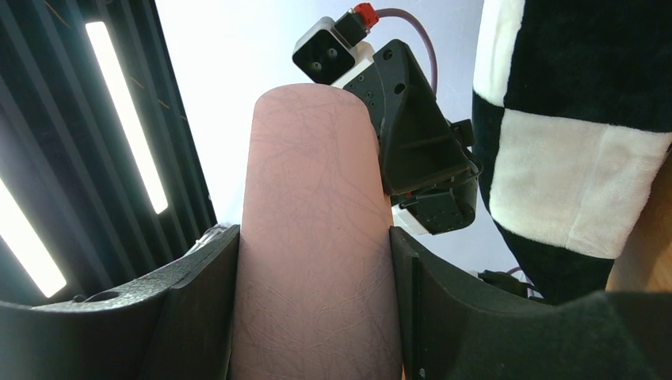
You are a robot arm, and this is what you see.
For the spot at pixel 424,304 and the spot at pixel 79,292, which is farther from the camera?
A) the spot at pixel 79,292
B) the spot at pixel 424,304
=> A)
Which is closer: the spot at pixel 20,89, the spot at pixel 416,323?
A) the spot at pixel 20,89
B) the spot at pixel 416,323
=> B)
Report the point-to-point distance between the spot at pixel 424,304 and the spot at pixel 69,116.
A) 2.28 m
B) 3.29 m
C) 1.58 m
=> A)
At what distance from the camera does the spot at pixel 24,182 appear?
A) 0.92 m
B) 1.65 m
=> B)
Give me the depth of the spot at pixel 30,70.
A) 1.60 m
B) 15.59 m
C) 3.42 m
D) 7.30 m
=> A)
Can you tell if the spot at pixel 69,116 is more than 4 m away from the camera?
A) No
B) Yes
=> A)
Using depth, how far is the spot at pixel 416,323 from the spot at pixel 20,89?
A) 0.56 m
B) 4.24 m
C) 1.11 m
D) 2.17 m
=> D)
